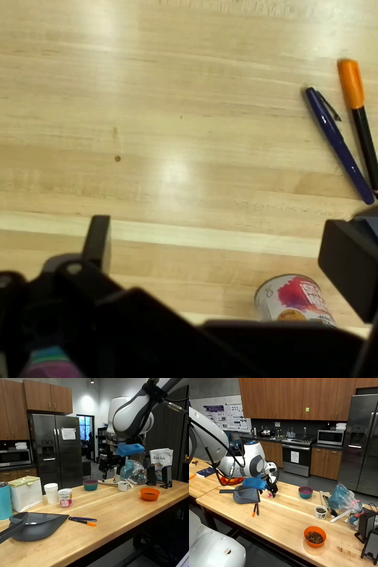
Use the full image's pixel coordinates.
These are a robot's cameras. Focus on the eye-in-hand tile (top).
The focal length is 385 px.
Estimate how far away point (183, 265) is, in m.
0.433
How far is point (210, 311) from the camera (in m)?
0.472
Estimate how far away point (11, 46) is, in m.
0.314
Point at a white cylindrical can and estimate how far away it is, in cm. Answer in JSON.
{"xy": [290, 299], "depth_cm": 40.6}
